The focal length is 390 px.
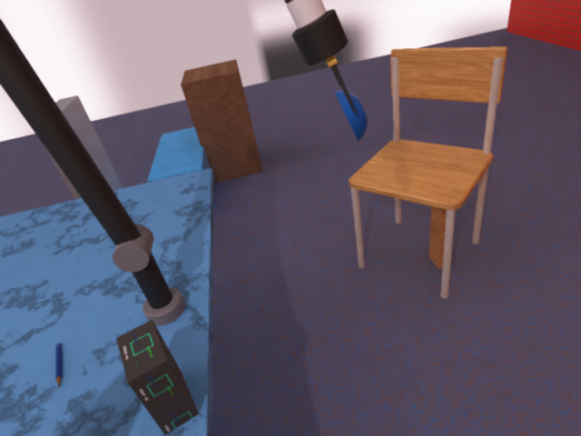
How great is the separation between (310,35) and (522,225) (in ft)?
5.496

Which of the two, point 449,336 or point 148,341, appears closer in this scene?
point 148,341

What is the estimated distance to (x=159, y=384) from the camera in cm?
56.6

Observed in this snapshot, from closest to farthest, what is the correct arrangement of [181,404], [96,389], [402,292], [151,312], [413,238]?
[181,404] → [96,389] → [151,312] → [402,292] → [413,238]

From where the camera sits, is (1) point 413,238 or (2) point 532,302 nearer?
(2) point 532,302

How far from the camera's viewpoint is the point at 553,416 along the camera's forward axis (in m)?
1.135

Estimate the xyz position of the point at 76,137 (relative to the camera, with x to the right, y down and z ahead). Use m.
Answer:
(-0.341, -0.128, 0.617)

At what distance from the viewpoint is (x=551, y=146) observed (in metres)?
2.353

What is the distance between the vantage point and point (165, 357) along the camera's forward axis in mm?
559

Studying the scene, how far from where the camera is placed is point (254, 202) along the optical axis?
2424 mm

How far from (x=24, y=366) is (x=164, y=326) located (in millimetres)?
288

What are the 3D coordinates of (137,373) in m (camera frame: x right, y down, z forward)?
(-0.215, 0.219, 0.544)

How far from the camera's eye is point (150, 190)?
134.8 cm

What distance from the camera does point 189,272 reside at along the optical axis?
0.942 meters

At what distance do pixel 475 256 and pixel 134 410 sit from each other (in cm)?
152.0

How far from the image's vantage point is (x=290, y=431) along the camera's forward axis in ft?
4.042

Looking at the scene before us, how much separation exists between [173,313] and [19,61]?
51.6 centimetres
